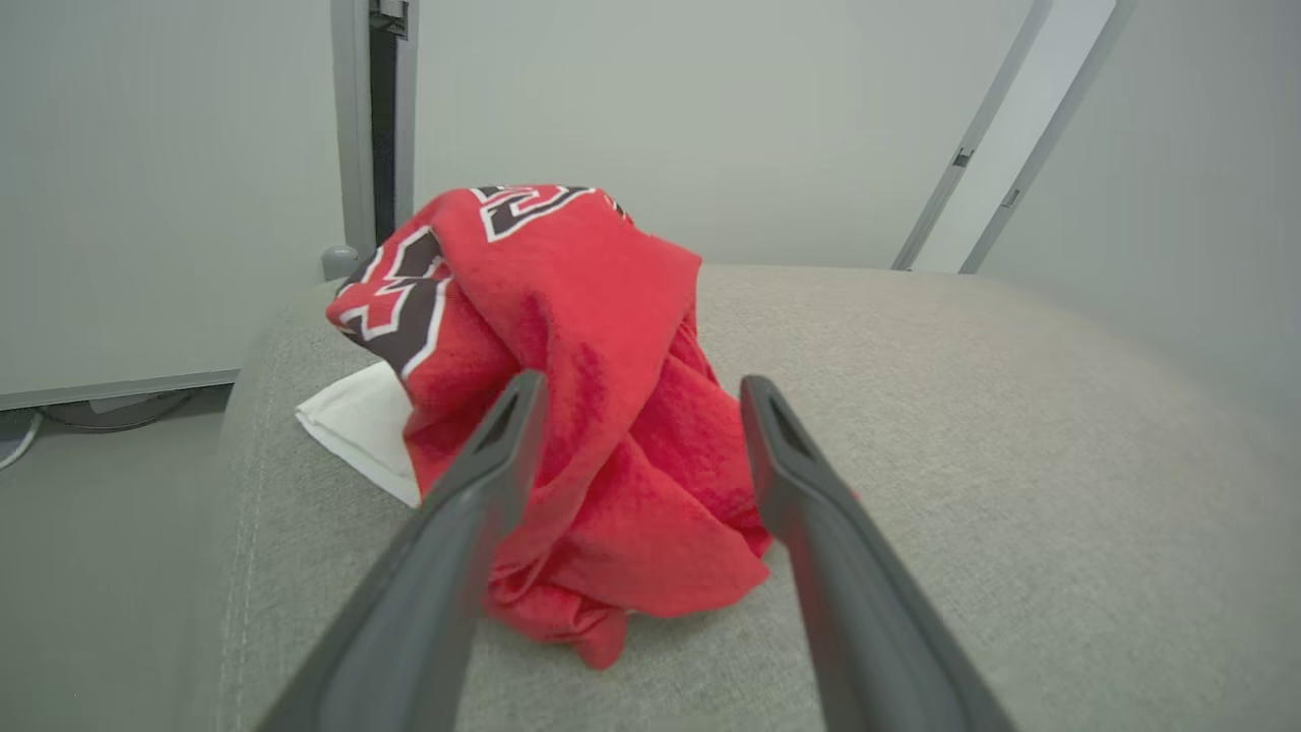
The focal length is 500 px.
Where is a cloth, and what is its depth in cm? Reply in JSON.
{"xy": [521, 281], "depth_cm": 13.1}
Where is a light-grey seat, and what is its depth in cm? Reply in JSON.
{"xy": [1081, 496], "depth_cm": 27.5}
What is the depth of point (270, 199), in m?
0.504
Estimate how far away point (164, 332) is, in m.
0.521
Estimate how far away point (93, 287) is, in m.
0.465
